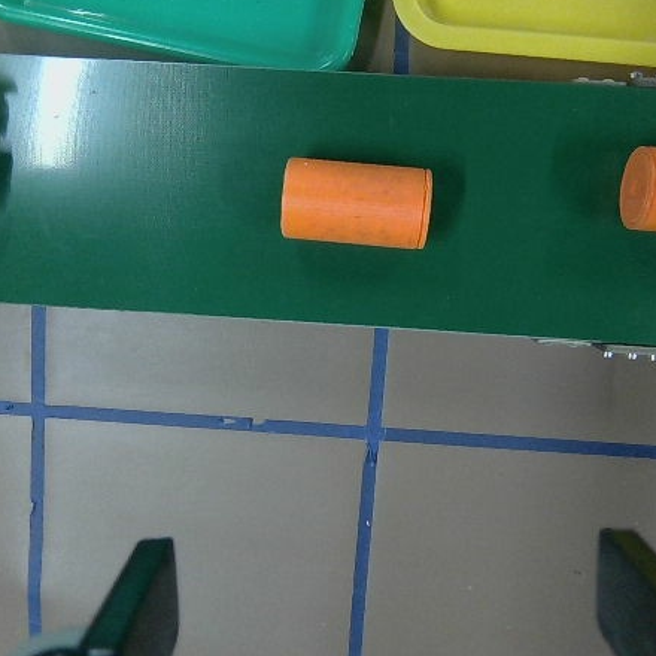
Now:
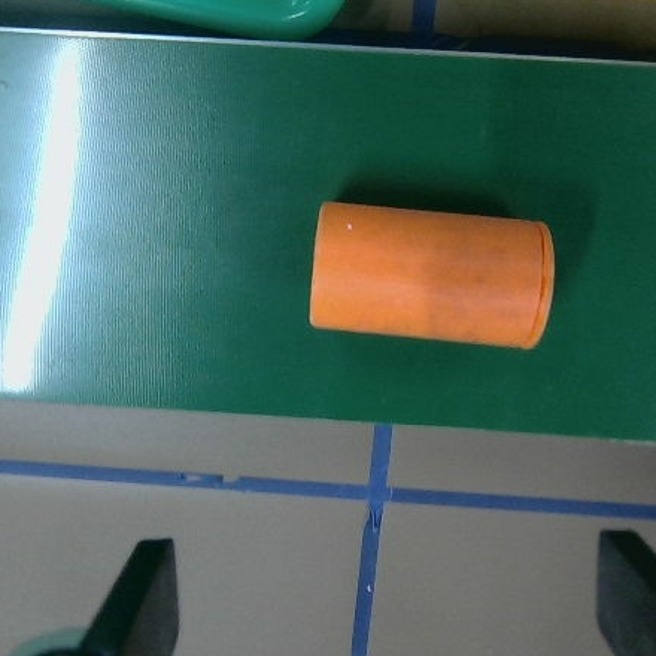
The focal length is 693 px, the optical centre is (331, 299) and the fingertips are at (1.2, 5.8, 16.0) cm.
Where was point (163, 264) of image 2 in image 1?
[187, 211]
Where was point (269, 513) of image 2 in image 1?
[287, 452]
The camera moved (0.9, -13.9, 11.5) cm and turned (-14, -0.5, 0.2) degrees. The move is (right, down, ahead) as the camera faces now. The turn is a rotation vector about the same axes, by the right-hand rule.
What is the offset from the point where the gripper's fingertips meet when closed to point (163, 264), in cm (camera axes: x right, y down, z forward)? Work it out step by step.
Same point in image 1: (187, 211)
Lens distortion: small
Without the rotation = (187, 211) rotated by (14, 0.5, -0.2) degrees = (184, 31)
Shift in y = 31 - 264 = -233 px
Pixels from centre = 31 - 299 = -268 px
Depth = (focal length · move down - pixels from centre · move ahead) / shift = (693 · (-13.9) - (-268) · 11.5) / (-233) = (-9632.7 - (-3082)) / (-233) = -6550.7 / (-233) = 28.1 cm
Right of the camera = (x - centre x) · depth / focal length = (163 - 331) · 28.1 / 693 = -6.8 cm
Down from the camera = (y - centre y) · depth / focal length = (264 - 299) · 28.1 / 693 = -1.4 cm
Offset = (right, down, depth) - fingertips = (-6.8, -1.4, 28.1) - (1.2, 5.8, 16.0) = (-8.0, -7.2, 12.1) cm
Is that point where the fingertips would close? no
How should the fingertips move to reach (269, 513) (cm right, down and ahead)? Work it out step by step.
Same point in image 1: (287, 452)
Lens distortion: small
Without the rotation = (287, 452) rotated by (14, 0.5, -0.2) degrees = (294, 280)
Shift in y = 280 - 513 = -233 px
Pixels from centre = 280 - 299 = -19 px
Depth = (focal length · move down - pixels from centre · move ahead) / shift = (693 · (-13.9) - (-19) · 11.5) / (-233) = (-9632.7 - (-218.5)) / (-233) = -9414.2 / (-233) = 40.4 cm
Right of the camera = (x - centre x) · depth / focal length = (269 - 331) · 40.4 / 693 = -3.6 cm
Down from the camera = (y - centre y) · depth / focal length = (513 - 299) · 40.4 / 693 = 12.5 cm
Offset = (right, down, depth) - fingertips = (-3.6, 12.5, 40.4) - (1.2, 5.8, 16.0) = (-4.8, 6.7, 24.4) cm
Is that point where the fingertips would close? no
